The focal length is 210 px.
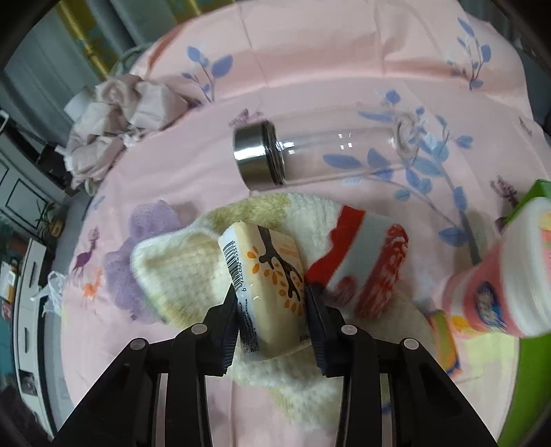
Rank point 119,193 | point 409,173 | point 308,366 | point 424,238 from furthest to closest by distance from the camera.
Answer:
point 119,193 > point 409,173 > point 424,238 > point 308,366

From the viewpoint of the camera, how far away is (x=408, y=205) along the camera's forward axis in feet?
0.523

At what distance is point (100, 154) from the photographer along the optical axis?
313 millimetres

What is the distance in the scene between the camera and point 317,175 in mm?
197

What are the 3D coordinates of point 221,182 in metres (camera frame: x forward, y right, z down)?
(0.229, -0.058, -0.060)

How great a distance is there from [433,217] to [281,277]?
14.8 centimetres

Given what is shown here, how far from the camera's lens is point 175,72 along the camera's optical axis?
1.032 ft

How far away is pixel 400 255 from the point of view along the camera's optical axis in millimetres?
99

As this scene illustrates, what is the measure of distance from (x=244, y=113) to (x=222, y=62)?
0.165 m

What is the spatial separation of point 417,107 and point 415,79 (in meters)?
0.121

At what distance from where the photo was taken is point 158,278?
0.382ft

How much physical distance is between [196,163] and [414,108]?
0.311 m

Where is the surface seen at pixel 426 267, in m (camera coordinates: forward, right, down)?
(0.133, 0.119, 0.025)

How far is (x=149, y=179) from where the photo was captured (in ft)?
0.910

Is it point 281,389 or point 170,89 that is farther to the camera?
point 170,89

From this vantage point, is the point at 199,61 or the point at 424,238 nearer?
the point at 424,238

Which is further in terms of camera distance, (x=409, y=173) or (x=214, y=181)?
(x=214, y=181)

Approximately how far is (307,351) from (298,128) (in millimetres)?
164

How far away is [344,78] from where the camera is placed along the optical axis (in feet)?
0.937

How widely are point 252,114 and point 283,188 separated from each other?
0.158 metres

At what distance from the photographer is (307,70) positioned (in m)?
0.311

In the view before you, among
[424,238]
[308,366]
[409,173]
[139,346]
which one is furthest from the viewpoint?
[409,173]

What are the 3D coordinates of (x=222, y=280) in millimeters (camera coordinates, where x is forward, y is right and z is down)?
(128, -32, 28)
